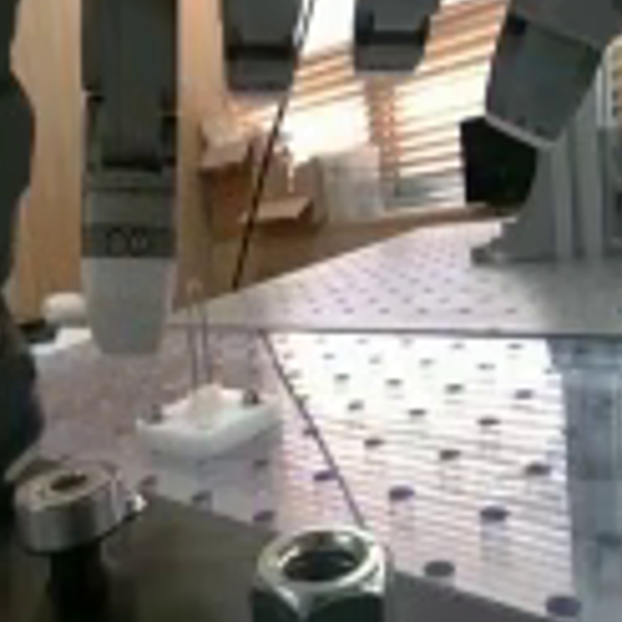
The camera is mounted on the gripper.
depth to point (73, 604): 13.6 cm
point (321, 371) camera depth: 29.8 cm
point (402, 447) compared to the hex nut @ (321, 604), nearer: the hex nut @ (321, 604)
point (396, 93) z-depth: 280.6 cm
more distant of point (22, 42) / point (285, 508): point (22, 42)
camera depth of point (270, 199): 342.6 cm
